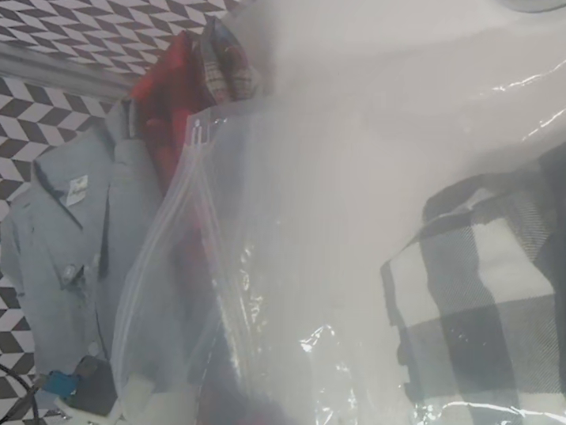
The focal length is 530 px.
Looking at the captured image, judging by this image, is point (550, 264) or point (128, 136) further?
point (128, 136)

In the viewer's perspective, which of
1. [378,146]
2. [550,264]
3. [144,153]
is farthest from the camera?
[144,153]

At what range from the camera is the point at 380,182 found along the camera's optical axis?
352mm

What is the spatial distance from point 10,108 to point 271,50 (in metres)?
0.480

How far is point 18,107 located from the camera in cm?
84.8

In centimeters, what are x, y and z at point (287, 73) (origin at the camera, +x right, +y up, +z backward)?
(0.8, 10.9, -46.8)

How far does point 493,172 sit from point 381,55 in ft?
0.439

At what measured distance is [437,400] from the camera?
26.5 cm

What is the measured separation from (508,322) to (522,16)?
15.7cm

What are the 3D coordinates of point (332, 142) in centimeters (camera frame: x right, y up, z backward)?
(3.9, 4.8, -40.0)

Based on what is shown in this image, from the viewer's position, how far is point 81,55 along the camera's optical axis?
79.4cm

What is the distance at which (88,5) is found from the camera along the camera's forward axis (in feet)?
2.233

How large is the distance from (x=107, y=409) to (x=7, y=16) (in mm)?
472

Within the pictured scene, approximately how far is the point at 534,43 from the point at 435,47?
0.244ft

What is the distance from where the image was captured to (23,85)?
83.9cm

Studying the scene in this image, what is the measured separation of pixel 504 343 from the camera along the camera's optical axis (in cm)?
23.2

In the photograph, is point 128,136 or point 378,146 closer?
point 378,146

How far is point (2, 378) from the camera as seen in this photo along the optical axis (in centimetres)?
80.7

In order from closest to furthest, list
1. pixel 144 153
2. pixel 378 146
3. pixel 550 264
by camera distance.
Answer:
pixel 550 264 → pixel 378 146 → pixel 144 153

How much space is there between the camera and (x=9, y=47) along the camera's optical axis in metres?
0.803

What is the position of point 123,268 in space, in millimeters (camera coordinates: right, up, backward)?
(-121, -43, -509)

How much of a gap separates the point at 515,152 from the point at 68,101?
73.2 centimetres
